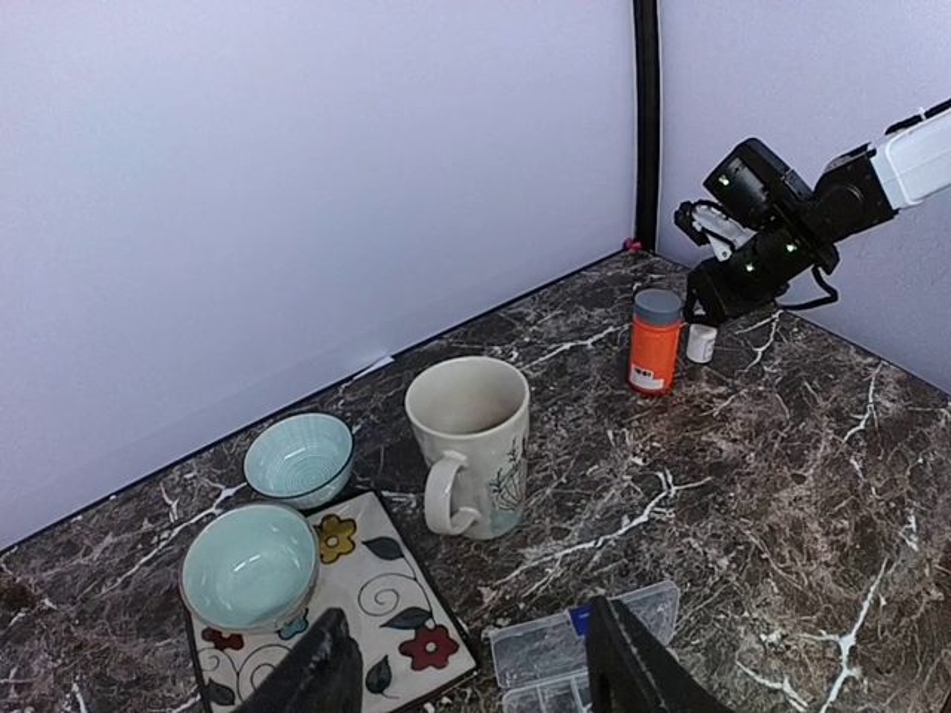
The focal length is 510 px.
Can you estimate how long the cream mug seen at (473, 437) is, in cm? -> That's around 15.4 cm.
Please compute the straight-line distance between the floral mat seen at (396, 594) and the ribbed bowl seen at (297, 458). In cm, please. -> Just about 18.1 cm.
Need depth of the cream mug seen at (473, 437) from the camera. In cm, please. -> Roughly 33.8 cm.
Checking: how far is the pale green bowl seen at (250, 569) from my camera right now, in cm? -> Roughly 37.3 cm from the viewpoint.
Depth-wise, which is further back, the floral mat seen at (396, 594) or the ribbed bowl seen at (297, 458)? -> The ribbed bowl is farther.
In the actual world, the cream mug seen at (473, 437) is how far from the pale green bowl seen at (250, 569), in cm? -> Roughly 22.3 cm in a straight line.
